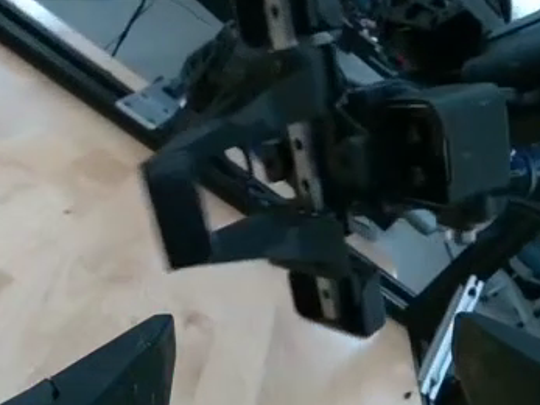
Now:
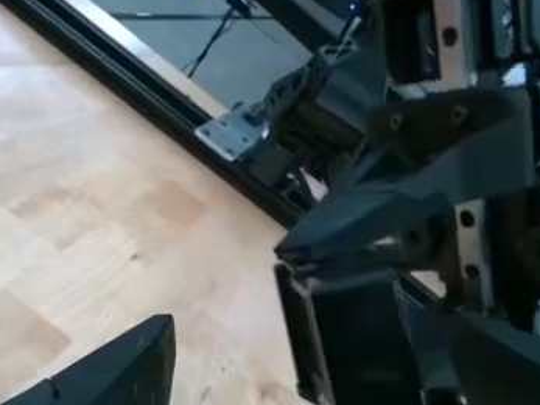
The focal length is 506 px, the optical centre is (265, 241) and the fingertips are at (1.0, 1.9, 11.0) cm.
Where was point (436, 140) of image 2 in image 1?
[261, 86]
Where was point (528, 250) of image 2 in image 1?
[335, 162]
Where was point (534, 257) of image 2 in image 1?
[339, 167]
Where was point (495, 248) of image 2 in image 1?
[320, 165]
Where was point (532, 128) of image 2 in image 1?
[326, 74]
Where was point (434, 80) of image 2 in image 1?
[270, 44]
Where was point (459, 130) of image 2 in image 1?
[276, 77]
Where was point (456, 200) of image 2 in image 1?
[278, 128]
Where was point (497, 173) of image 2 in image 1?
[298, 107]
